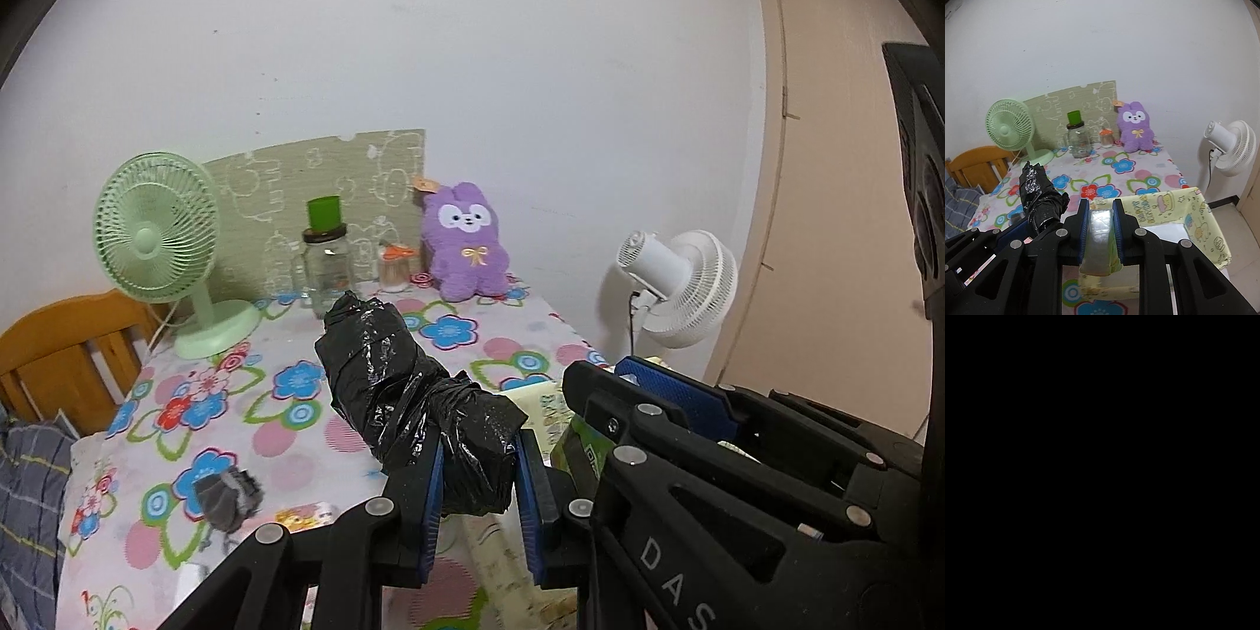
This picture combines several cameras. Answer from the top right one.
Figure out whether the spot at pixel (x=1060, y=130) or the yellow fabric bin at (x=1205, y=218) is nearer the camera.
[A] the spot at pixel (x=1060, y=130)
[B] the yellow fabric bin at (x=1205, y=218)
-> B
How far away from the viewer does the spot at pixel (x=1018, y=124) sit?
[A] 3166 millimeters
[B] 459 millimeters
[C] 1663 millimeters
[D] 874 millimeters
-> B
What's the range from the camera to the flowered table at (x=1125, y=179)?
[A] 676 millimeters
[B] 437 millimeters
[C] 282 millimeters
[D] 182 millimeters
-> B
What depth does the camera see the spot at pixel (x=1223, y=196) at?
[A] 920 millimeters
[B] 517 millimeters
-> A
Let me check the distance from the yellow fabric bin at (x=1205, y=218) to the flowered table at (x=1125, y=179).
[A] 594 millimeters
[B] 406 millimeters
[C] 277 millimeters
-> C
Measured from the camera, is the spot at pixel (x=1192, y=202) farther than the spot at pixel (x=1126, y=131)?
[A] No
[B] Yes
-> A
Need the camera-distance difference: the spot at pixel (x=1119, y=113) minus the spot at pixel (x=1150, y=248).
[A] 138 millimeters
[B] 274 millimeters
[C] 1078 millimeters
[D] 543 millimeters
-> D
